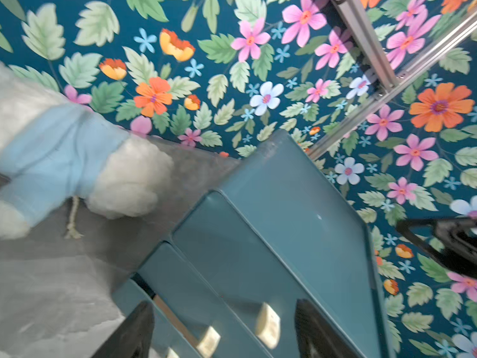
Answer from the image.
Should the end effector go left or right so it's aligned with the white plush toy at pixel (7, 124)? Should be left.
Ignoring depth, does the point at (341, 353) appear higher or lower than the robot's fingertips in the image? In the image, the point at (341, 353) appears lower than the robot's fingertips.
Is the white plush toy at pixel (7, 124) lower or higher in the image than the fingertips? In the image, the white plush toy at pixel (7, 124) appears higher than the fingertips.
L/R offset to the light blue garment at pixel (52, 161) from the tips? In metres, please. Best guess: 0.193 metres left.
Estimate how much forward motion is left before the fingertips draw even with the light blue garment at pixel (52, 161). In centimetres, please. About 15.9 centimetres along the axis.
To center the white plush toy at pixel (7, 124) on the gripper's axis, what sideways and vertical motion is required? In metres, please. Move 0.223 metres left and 0.046 metres up.
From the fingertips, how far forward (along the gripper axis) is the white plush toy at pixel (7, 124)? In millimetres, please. 157 millimetres.
